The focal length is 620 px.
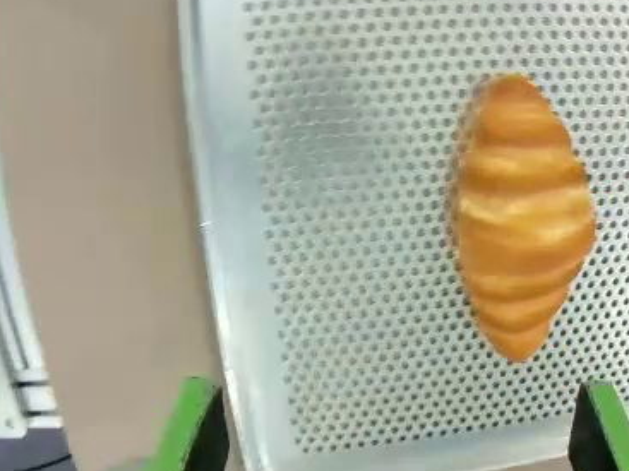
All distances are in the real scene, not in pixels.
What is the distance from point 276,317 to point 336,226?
0.059m

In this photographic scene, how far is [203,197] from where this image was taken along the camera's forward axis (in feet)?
0.968

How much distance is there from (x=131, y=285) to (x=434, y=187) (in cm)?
16.7

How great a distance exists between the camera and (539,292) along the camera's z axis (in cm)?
28.0

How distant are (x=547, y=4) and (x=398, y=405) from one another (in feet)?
0.762

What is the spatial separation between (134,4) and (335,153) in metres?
0.124

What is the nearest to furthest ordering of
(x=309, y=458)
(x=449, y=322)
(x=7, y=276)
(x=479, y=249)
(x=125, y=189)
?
1. (x=479, y=249)
2. (x=125, y=189)
3. (x=449, y=322)
4. (x=309, y=458)
5. (x=7, y=276)

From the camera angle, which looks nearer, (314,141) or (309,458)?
(314,141)

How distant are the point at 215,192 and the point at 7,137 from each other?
11.6 cm

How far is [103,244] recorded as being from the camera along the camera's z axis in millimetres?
315

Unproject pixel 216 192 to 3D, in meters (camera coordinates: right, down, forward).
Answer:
(-0.049, -0.021, 0.305)

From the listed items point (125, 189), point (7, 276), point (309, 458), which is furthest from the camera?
point (7, 276)

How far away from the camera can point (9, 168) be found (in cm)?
30.1

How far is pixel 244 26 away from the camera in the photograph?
0.282 m

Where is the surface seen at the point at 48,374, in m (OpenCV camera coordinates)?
(-0.157, 0.081, 0.337)

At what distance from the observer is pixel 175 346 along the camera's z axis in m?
0.333

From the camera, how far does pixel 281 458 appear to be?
1.151 ft

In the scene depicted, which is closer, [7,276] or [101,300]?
[101,300]

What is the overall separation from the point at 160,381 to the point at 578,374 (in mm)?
244

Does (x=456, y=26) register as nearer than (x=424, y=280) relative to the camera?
Yes

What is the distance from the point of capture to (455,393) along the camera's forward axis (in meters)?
0.342

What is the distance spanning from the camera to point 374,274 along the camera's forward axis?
31.9 centimetres

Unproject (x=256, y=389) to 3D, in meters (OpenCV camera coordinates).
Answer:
(-0.034, 0.085, 0.337)
